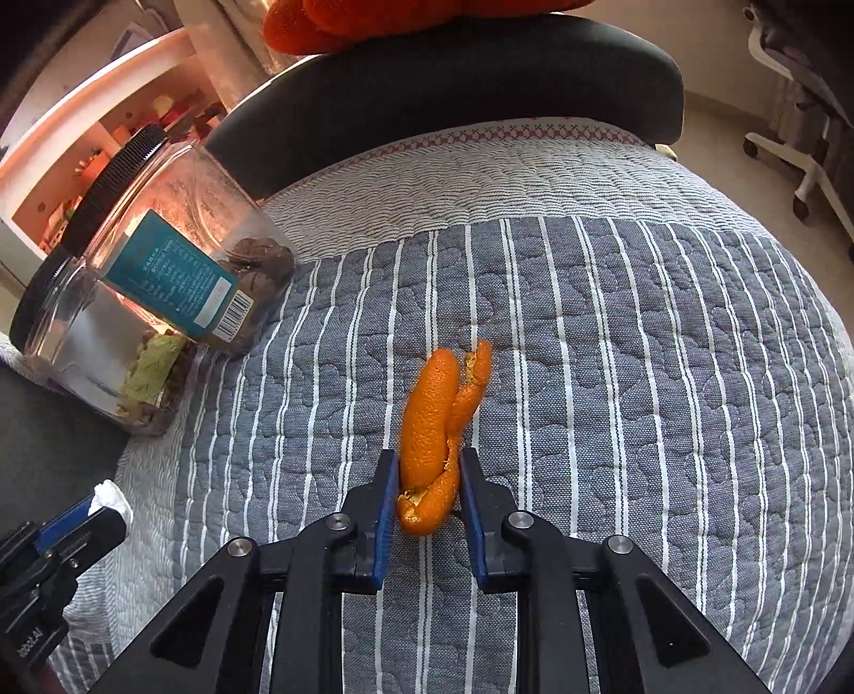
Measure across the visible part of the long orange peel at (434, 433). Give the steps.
Physical size ≈ 2.3 cm
Opposite edges: (402, 425), (461, 441)
Size in the image = √((461 - 402)² + (441 - 425)²) = 61 px
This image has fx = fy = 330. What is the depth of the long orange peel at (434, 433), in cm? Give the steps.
Distance = focal length × physical size / size in the image = 330 × 2.3 / 61 = 12.4 cm
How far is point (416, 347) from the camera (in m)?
0.17
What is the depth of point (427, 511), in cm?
10.3
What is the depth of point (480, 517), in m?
0.08
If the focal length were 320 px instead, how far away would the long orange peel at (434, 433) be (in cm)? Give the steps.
Distance = focal length × physical size / size in the image = 320 × 2.3 / 61 = 12.1 cm
